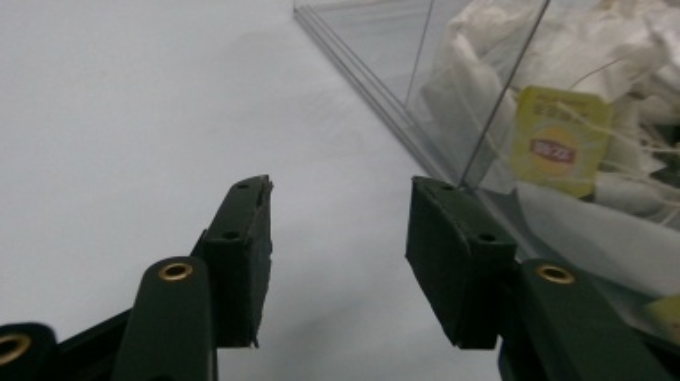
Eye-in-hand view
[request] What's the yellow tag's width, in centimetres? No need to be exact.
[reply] 3 cm
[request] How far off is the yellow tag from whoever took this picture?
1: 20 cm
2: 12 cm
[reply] 2
